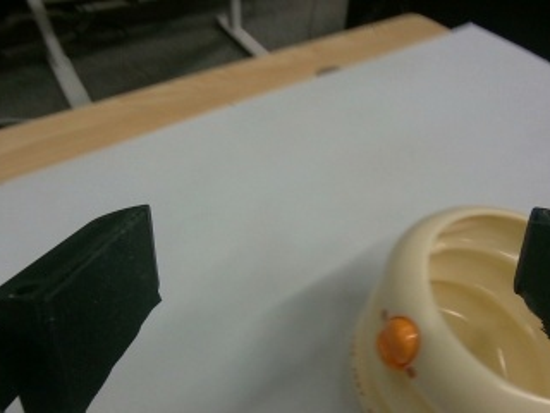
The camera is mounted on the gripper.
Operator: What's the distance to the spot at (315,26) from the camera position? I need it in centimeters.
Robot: Roughly 193.3 centimeters.
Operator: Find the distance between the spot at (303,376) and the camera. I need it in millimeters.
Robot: Roughly 209 millimeters.
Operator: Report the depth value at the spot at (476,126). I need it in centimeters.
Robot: Roughly 36.5 centimeters.
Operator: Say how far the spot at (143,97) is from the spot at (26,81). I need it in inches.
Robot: Roughly 55.5 inches.
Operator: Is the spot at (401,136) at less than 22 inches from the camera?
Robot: Yes.
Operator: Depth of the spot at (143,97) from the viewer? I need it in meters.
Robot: Roughly 0.409 meters.
